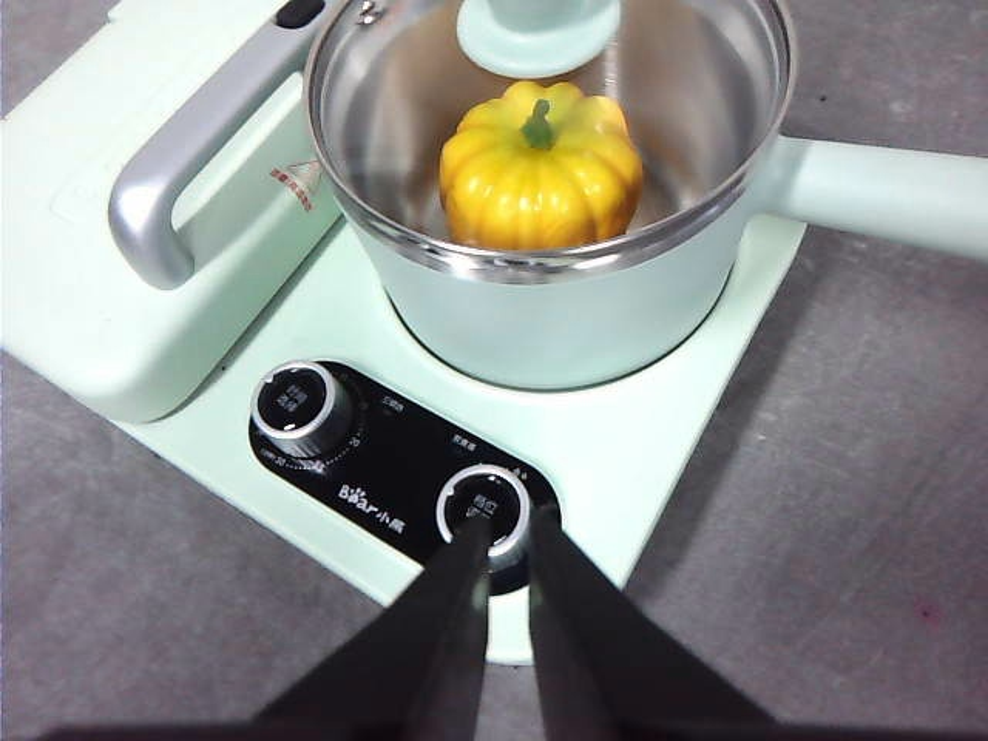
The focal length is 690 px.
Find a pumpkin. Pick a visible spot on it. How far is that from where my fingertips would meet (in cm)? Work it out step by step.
Where the fingertips would meet: at (511, 535), depth ≈ 12.3 cm
Pumpkin: at (542, 161), depth ≈ 25.7 cm
Ahead = object depth − fingertip depth = 25.7 − 12.3 = 13.4 cm
Right of the fingertips ≈ 1.2 cm
Down from the fingertips ≈ -10.6 cm
Total distance = √(ahead² + right² + down²) = √(13.4² + 1.2² + (-10.6)²) = 17.1 cm
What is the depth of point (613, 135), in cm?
26.3
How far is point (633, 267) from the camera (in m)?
0.203
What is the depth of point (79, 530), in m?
0.330
